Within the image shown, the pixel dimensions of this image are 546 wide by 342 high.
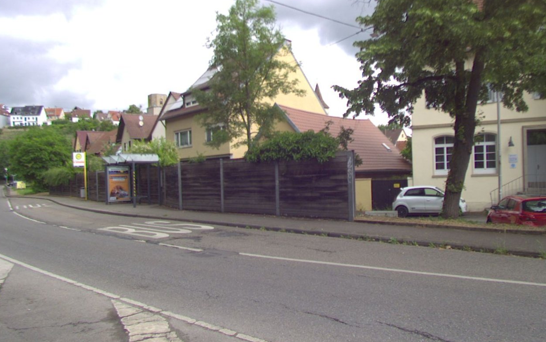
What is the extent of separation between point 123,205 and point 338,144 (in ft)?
55.8

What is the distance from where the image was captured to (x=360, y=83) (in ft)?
51.0

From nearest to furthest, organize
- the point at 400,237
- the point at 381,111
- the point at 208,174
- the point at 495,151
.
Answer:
the point at 400,237
the point at 381,111
the point at 208,174
the point at 495,151

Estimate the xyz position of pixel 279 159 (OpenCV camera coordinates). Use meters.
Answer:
(0.21, -0.38, 14.90)

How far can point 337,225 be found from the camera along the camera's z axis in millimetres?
12487

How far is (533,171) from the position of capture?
23423 millimetres

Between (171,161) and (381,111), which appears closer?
(381,111)

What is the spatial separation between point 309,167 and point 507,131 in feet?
47.1

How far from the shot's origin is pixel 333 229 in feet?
38.5

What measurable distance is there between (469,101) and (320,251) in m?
7.10

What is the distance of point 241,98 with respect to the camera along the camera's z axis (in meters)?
16.5

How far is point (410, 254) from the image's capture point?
846cm

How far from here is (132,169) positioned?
26538 millimetres

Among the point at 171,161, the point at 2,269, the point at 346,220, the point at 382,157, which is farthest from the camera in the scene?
the point at 382,157

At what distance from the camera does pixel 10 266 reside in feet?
26.7

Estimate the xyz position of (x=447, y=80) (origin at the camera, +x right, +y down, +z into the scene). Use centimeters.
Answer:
(595, -299, 1514)

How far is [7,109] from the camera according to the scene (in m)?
34.7

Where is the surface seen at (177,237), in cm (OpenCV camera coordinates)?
(-265, 178, 1206)

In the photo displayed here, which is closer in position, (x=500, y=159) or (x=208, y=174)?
(x=208, y=174)

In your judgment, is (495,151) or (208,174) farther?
(495,151)

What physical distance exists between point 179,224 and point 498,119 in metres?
15.5

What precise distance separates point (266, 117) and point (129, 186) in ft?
40.9

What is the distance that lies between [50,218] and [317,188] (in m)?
13.5
